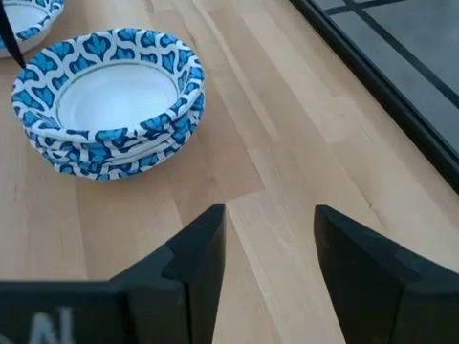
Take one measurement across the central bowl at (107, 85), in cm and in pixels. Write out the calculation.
Physical size ≈ 17.0 cm
Edge pixels: (13, 90), (204, 81)
Size in the image = √((204 − 13)² + (90 − 81)²) = 191 px
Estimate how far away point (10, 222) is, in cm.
29.0
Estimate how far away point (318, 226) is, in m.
0.10
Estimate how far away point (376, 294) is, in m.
0.07
